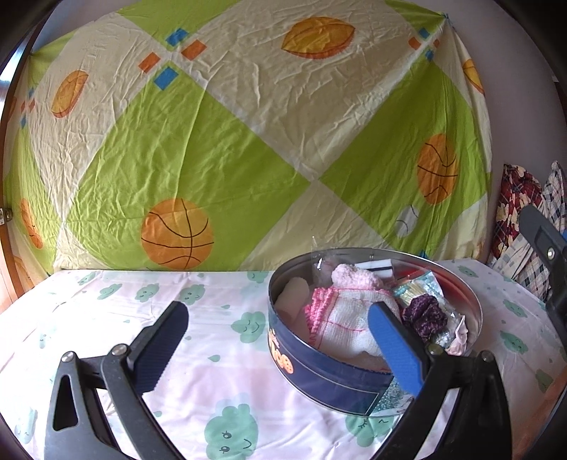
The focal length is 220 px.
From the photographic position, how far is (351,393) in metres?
0.128

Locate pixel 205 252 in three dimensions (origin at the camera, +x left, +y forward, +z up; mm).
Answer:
(137, 397, -19)

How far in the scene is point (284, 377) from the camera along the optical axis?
188mm

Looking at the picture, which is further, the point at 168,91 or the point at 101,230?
the point at 101,230

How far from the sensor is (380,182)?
38.2 cm

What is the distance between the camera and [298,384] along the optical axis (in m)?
0.167

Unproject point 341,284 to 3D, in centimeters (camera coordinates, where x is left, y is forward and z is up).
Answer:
(-8.3, 26.7, -5.5)

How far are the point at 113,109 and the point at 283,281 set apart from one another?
0.444m

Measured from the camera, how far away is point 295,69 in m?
0.281

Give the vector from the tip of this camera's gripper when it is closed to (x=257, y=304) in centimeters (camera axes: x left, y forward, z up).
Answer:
(3.0, 18.8, -6.1)

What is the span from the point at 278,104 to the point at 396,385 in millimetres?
385

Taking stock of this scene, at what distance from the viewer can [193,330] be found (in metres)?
0.256

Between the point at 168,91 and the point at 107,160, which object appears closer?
the point at 168,91

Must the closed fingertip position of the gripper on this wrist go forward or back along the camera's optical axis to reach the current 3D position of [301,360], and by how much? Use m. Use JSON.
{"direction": "forward", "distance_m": 0.025}

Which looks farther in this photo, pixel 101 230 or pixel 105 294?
pixel 101 230

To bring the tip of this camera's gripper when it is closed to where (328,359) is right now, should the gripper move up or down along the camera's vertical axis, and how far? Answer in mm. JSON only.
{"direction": "down", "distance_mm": 48}

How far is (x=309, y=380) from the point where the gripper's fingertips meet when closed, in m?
0.089

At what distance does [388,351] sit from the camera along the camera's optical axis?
80 mm

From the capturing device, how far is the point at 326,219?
1.320ft

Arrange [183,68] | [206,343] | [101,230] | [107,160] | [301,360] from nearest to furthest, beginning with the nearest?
1. [301,360]
2. [206,343]
3. [183,68]
4. [107,160]
5. [101,230]

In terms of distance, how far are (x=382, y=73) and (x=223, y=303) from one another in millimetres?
516

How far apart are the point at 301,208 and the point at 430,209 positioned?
0.993 ft

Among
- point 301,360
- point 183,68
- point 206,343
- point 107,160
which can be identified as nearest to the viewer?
point 301,360

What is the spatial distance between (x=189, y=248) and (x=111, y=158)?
0.240 m

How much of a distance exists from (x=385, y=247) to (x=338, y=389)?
356 millimetres

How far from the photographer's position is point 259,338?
0.247 metres

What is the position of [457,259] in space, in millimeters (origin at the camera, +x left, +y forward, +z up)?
(-480, 428, -47)
